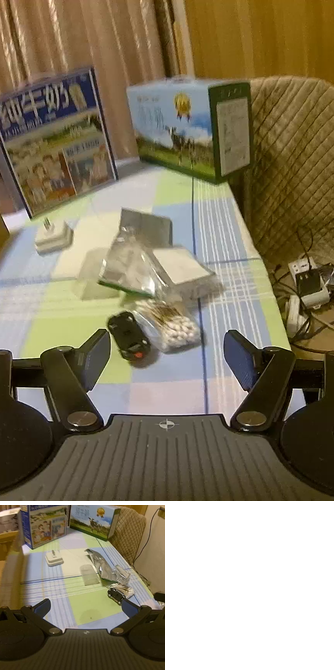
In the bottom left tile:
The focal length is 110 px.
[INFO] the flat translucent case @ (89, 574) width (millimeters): 55
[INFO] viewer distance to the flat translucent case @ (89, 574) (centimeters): 40.0
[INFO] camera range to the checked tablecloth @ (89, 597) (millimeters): 335
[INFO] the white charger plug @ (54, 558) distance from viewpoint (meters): 0.398
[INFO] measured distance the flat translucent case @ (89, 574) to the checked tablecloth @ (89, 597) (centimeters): 9.8
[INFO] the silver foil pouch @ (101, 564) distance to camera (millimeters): 375
